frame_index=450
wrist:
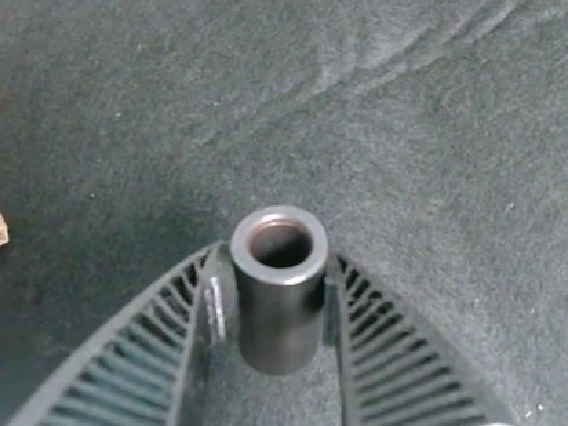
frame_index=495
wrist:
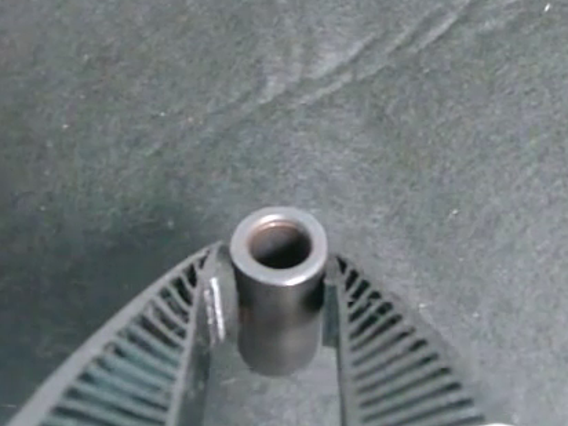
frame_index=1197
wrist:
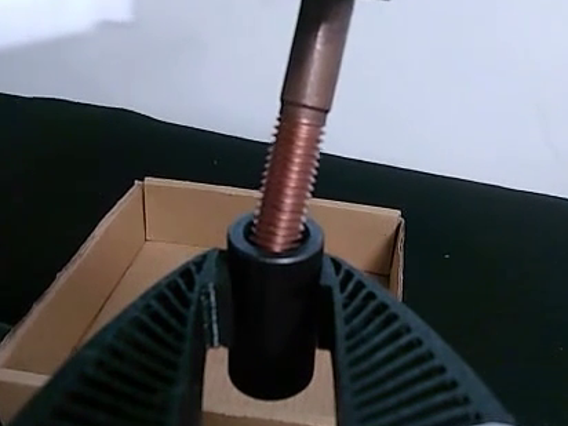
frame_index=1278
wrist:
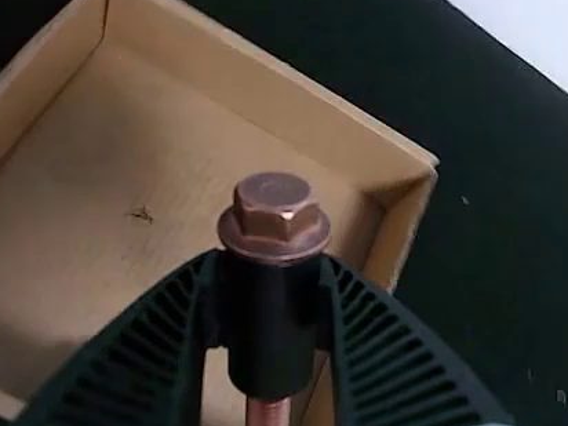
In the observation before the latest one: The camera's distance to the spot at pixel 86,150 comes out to 50 centimetres.
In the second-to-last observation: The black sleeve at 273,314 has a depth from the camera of 12 centimetres.
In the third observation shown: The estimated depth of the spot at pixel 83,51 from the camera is 54 centimetres.
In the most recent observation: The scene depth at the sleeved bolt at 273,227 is 12 centimetres.
